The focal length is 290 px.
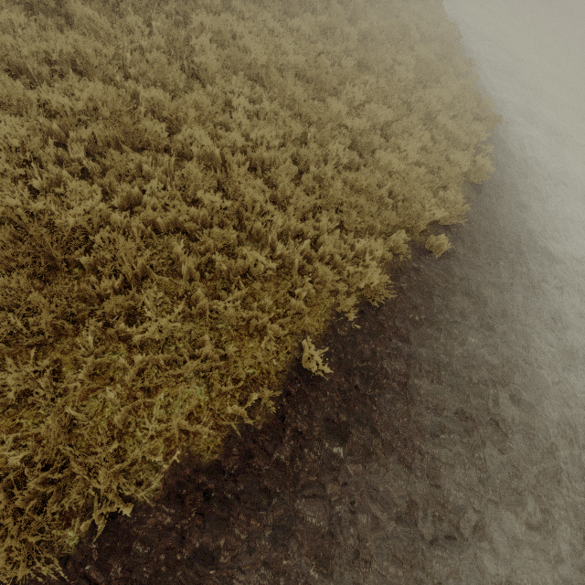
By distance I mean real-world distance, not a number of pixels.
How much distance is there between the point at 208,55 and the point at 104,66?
2.19 m

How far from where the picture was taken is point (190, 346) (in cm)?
384

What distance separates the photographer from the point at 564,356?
6.23 m

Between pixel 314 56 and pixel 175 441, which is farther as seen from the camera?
pixel 314 56

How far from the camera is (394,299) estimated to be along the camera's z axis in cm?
542

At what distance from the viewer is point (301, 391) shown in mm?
4035

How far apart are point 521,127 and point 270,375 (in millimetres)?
15832

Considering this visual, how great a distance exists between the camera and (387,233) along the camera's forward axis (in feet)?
20.5

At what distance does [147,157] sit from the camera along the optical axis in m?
4.98

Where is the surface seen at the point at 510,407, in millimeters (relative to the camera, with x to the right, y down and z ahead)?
(3808, 2004, 5109)

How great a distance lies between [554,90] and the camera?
18.8m

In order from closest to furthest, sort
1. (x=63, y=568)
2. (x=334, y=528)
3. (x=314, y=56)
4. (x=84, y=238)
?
(x=63, y=568) < (x=334, y=528) < (x=84, y=238) < (x=314, y=56)

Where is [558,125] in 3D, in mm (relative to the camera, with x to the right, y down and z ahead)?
(13553, -8515, 14930)

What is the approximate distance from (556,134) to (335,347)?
57.2 feet

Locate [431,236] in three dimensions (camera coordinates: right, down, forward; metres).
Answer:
(2.97, -1.20, 6.23)

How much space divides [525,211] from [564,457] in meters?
7.01

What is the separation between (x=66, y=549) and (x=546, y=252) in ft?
36.6

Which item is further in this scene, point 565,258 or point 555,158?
point 555,158

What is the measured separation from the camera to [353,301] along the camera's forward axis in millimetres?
4660

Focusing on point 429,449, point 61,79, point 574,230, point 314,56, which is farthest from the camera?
point 574,230

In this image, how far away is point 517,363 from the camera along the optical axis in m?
5.68

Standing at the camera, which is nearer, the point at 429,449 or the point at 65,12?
the point at 429,449

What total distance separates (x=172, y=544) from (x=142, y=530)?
0.33 m
